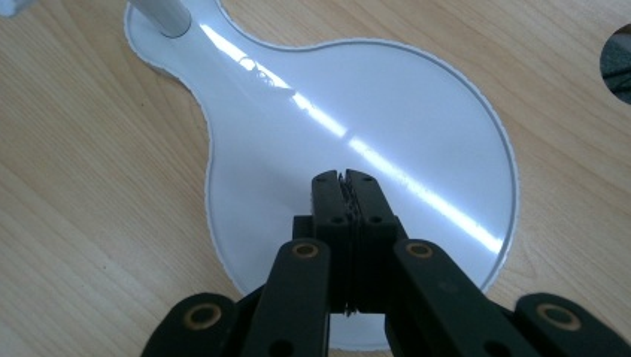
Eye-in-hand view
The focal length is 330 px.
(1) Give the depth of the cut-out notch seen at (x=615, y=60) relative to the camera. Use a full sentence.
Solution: From the viewpoint of this photo, the cut-out notch seen at (x=615, y=60) is 18.3 centimeters away.
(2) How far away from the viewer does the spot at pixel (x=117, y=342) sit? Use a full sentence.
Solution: The distance from the camera to the spot at pixel (x=117, y=342) is 19.3 centimeters.
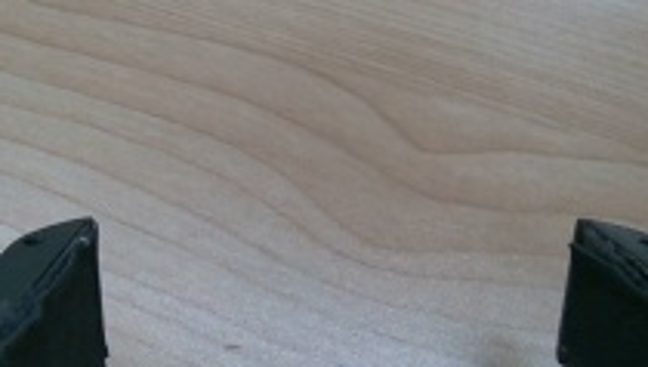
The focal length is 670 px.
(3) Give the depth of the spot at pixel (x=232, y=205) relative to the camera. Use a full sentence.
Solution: From the viewpoint of this photo, the spot at pixel (x=232, y=205) is 13.5 centimeters away.
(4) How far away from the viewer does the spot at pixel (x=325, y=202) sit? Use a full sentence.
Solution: The distance from the camera to the spot at pixel (x=325, y=202) is 13.6 centimeters.
